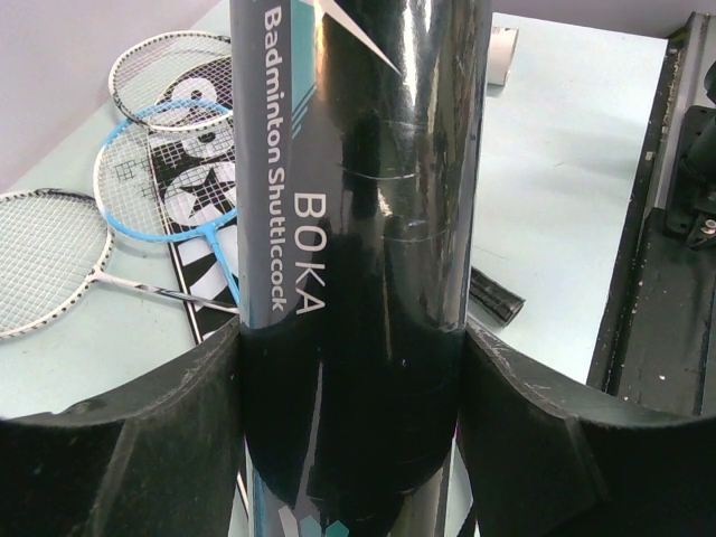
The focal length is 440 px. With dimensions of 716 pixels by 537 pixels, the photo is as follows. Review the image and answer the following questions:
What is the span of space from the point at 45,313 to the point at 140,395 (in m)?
0.460

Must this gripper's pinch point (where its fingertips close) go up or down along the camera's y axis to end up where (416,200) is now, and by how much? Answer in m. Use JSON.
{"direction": "up", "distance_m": 0.033}

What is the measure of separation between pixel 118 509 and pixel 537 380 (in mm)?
76

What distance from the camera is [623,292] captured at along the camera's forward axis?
1.340 feet

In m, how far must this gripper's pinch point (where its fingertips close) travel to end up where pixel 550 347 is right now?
0.295

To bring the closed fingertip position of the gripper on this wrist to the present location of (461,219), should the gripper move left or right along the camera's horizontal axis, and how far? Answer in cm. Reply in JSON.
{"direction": "right", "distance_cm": 2.6}

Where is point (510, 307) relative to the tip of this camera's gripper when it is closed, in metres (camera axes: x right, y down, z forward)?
(0.133, 0.013, 0.234)

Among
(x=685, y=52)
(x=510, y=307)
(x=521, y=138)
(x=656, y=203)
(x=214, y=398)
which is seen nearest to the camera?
(x=214, y=398)

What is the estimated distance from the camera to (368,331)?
99mm

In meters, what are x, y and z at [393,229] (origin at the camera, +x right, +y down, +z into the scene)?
(0.007, -0.009, 0.095)

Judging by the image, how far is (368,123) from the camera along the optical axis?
0.292ft

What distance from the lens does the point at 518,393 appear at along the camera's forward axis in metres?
0.084

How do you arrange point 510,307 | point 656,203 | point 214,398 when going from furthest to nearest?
point 656,203 → point 510,307 → point 214,398

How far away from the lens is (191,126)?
550mm

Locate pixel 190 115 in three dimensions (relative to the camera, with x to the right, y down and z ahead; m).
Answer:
(-0.226, -0.206, 0.573)

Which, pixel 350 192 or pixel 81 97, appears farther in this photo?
pixel 81 97

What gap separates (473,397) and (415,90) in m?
0.077

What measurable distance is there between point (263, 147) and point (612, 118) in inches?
22.18

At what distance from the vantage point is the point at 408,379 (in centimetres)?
10.4

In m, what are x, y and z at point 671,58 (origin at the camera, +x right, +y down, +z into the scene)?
(0.417, -0.287, 0.582)

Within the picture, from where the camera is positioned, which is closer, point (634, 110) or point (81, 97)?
point (634, 110)

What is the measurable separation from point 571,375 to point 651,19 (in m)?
0.584

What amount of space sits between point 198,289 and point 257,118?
37.0 cm

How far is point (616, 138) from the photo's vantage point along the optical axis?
508 millimetres

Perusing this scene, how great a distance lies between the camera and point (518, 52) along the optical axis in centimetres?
60.6

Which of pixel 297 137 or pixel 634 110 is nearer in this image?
pixel 297 137

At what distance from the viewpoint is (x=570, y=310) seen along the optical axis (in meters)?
0.402
